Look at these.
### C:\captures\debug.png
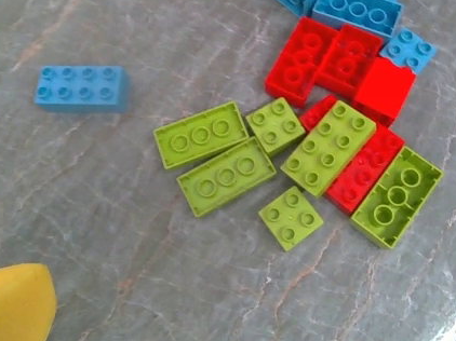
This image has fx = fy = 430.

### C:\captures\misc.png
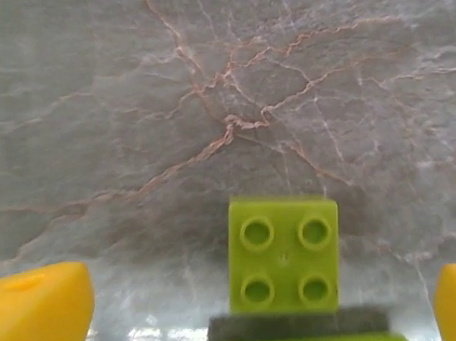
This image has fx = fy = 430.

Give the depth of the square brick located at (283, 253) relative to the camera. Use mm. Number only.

121

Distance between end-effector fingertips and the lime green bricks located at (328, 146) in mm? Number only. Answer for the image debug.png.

198

